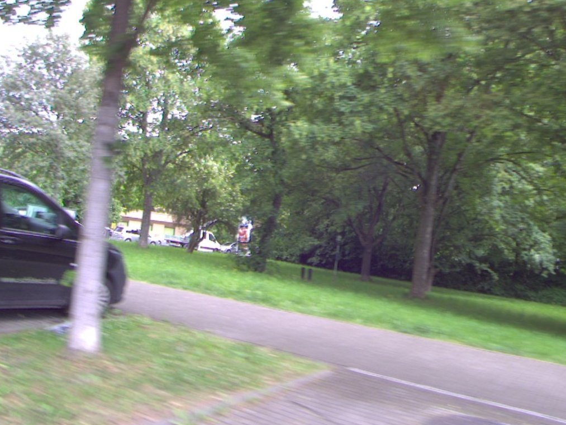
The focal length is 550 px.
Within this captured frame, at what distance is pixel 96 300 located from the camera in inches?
206

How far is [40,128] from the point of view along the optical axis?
65.7ft

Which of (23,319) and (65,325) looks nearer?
(65,325)

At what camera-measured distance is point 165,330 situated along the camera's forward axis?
7.35 metres

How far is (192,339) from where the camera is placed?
6874 mm

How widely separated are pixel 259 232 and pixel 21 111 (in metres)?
10.4

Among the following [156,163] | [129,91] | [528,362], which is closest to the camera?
[129,91]

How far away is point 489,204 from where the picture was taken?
941 inches

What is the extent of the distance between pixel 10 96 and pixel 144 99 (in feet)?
58.6

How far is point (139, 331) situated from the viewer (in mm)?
7088

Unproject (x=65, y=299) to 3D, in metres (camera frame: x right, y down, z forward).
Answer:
(-2.94, 1.14, 7.41)

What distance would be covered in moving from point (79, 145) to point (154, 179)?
7822 mm

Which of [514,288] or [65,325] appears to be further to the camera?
[514,288]

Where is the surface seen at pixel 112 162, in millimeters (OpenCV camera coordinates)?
(-1597, -446, 5231)

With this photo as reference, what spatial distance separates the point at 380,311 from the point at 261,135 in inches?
611

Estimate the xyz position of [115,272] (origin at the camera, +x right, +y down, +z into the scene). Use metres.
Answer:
(-2.45, 0.84, 8.01)

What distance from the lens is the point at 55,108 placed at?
21399mm

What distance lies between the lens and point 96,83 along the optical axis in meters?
5.40

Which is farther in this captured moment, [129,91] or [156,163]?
[156,163]

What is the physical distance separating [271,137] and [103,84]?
1993 centimetres

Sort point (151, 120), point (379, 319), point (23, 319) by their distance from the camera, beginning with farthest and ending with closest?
point (151, 120)
point (379, 319)
point (23, 319)

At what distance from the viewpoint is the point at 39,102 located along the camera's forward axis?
20.8 m

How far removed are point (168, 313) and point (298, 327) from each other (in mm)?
2056
